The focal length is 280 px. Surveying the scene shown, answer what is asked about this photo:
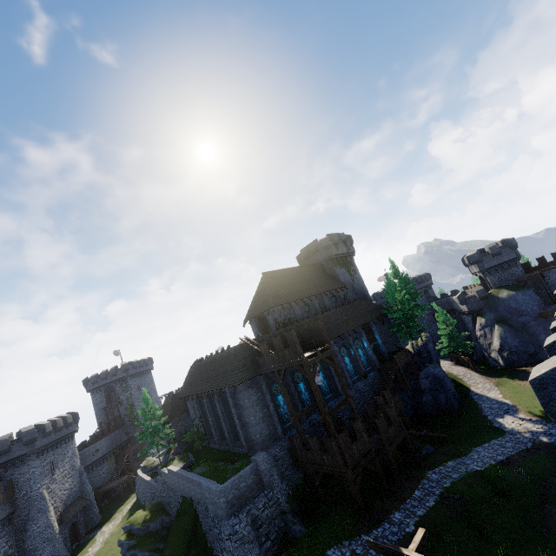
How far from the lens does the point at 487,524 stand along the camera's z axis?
17.2m

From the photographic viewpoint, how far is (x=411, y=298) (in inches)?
1638

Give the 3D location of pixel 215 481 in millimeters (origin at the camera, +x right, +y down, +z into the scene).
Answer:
(-4790, 15710, 21438)

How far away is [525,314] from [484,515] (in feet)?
115

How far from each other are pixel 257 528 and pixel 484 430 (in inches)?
959

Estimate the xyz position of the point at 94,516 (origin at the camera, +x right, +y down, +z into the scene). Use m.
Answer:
(-28.17, 36.56, 42.62)

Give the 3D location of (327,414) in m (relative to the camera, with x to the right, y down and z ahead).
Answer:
(3.54, 9.86, 20.03)

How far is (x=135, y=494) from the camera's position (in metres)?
48.2

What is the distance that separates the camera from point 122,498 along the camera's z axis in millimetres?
46281

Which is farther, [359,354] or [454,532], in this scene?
[359,354]

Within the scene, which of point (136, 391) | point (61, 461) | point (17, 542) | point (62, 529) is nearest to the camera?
point (17, 542)

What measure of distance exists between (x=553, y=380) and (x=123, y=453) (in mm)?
67579

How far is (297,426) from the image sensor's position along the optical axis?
2267 cm

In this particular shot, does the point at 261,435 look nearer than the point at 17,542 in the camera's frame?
Yes

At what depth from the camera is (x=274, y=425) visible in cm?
2470

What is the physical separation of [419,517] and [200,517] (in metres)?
17.1

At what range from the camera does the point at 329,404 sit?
95.8ft

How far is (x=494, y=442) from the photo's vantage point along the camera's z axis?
25.7 m

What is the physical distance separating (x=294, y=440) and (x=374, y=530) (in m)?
7.78

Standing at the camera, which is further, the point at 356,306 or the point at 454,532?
the point at 356,306

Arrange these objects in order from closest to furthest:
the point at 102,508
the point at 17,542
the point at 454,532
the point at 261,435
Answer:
the point at 454,532
the point at 261,435
the point at 17,542
the point at 102,508

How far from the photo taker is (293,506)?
2153 cm

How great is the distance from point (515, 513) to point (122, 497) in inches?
2147
